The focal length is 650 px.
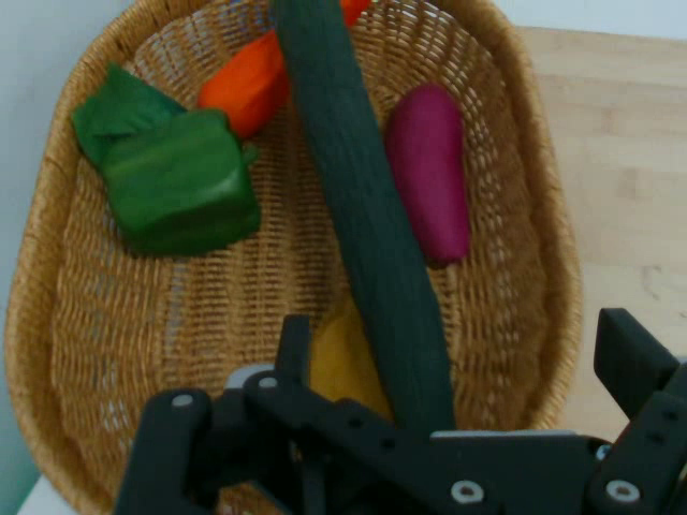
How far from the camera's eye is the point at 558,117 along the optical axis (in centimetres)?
43.4

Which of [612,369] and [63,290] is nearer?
[612,369]

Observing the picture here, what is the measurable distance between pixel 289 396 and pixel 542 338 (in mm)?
194

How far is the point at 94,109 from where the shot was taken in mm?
380

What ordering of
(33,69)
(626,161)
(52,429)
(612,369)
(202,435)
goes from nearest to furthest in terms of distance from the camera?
(202,435) → (612,369) → (52,429) → (626,161) → (33,69)

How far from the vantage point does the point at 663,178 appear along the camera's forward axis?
0.40 meters

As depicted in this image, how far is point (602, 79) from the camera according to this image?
448 millimetres

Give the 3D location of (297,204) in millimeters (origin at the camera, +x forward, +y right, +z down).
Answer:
(408, -29, -33)

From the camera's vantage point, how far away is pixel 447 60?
1.384 ft

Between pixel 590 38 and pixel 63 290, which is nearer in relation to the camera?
pixel 63 290

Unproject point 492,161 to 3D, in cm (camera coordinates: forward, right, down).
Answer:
(37.3, 8.5, -5.5)

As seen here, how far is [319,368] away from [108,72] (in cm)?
22.8

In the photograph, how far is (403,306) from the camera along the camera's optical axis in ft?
0.88

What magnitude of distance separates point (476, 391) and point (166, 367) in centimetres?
16.4

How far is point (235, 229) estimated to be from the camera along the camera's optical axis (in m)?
0.38

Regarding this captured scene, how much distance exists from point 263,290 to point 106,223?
0.10 m

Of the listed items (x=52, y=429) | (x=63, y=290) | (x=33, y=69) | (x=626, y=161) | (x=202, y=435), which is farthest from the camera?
(x=33, y=69)

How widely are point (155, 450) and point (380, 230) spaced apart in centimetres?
17.7

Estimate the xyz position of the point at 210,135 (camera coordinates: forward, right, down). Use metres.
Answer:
(0.365, -0.075, -0.068)

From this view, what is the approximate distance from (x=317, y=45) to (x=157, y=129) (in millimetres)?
125

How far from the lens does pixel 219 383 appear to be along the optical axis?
34.8cm

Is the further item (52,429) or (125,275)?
(125,275)

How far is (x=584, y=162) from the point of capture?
0.41m
